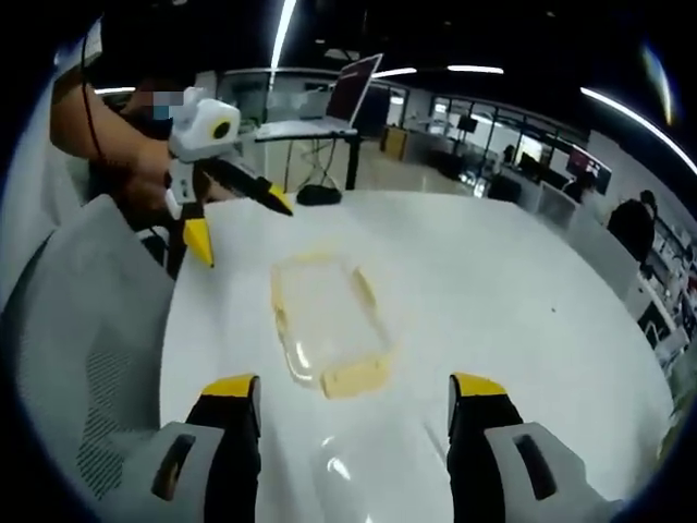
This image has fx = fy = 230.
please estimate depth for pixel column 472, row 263 39.2 centimetres
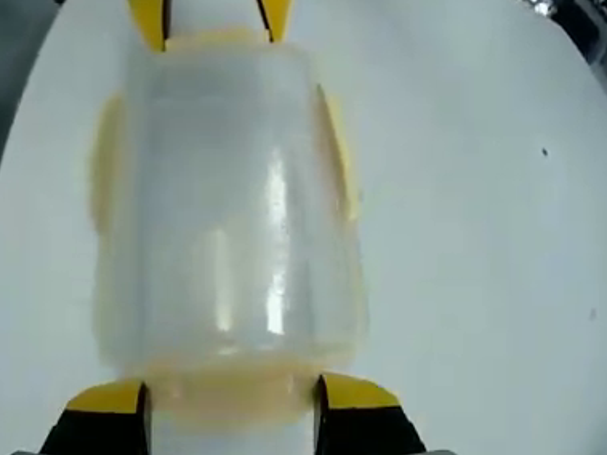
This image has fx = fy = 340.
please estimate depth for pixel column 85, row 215 19.9 centimetres
